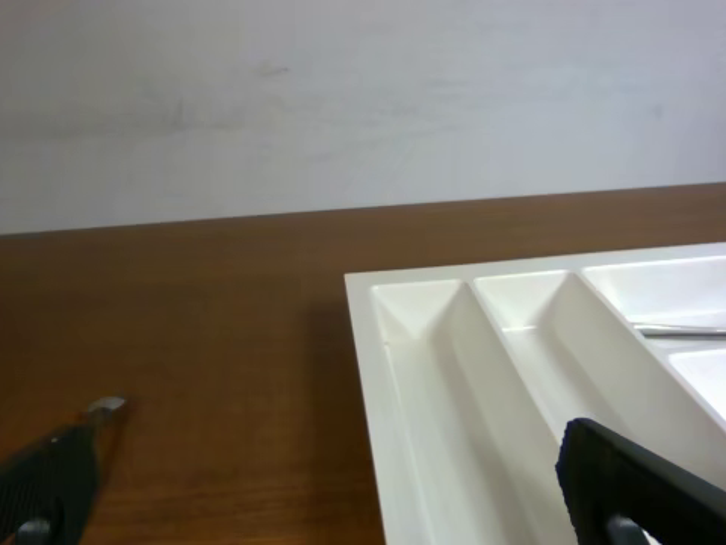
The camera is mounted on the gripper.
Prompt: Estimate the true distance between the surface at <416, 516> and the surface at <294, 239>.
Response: Approximately 37.7 cm.

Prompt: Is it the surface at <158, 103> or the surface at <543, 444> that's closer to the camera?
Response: The surface at <543, 444>.

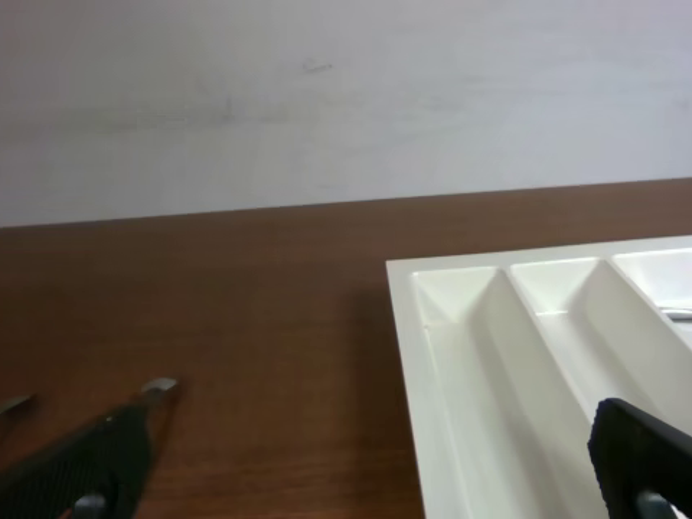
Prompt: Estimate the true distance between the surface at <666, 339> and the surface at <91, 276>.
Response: Approximately 51.8 cm.

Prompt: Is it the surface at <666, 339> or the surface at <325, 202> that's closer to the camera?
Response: The surface at <666, 339>.

